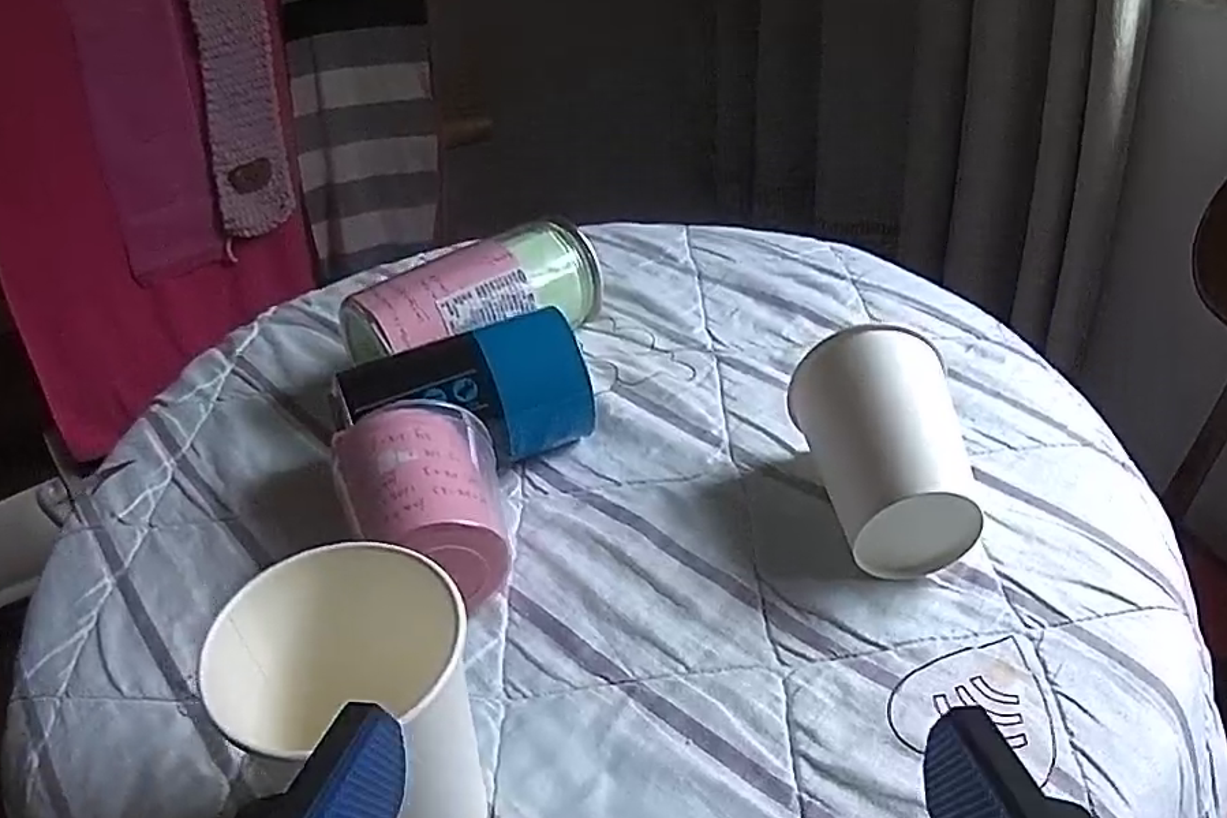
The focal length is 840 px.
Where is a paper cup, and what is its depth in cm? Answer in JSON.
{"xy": [868, 395], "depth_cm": 31.7}
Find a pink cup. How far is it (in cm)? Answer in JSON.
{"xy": [414, 469], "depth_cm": 29.9}
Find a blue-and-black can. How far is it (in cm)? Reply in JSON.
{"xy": [520, 376], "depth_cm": 35.4}
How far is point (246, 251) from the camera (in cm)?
103.3
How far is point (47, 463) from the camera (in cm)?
107.4
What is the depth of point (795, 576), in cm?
32.4
